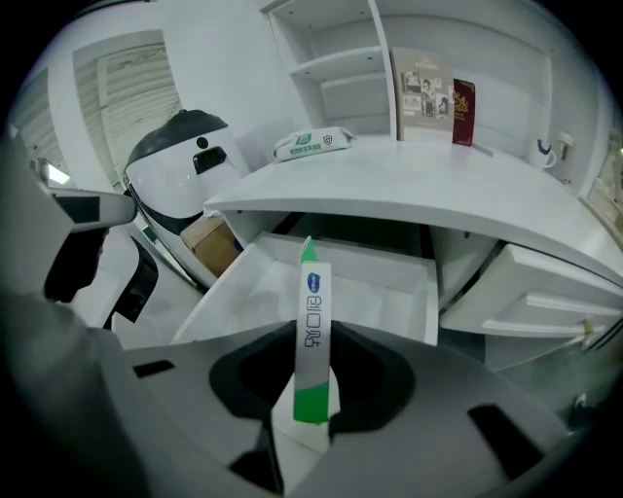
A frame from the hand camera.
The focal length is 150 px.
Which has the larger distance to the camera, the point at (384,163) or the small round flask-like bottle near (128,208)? There isn't a small round flask-like bottle in this view.
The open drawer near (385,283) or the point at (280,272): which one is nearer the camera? The open drawer near (385,283).
